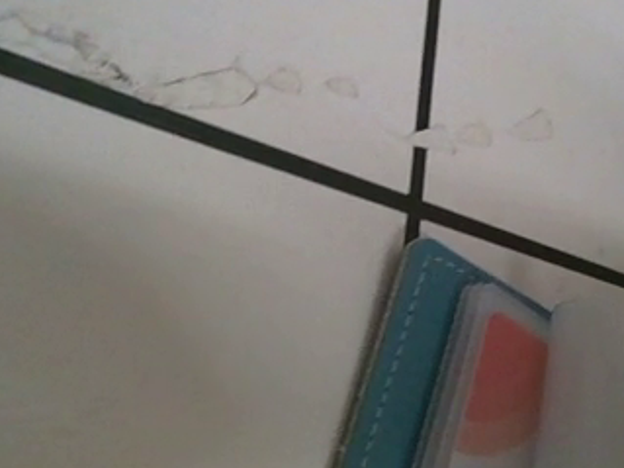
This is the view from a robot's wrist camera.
Point (x=304, y=169) — depth?
141 millimeters
How far does the credit card at (x=491, y=388) lie from the point of view of this shot?
154 millimeters
Between the card holder at (x=413, y=359) and point (x=621, y=416), which is at greater depth?
point (x=621, y=416)
Report the depth value at point (x=317, y=71).
146 millimeters
the depth at point (x=212, y=100)?
132 millimeters
What's the z-distance of point (x=124, y=214) from the camera?
121 millimeters
Roughly how far is the credit card at (x=491, y=388) from point (x=621, y=416) in the actual scene?
41 millimeters
Estimate how far from the lens point (x=163, y=55) is.
128 millimeters
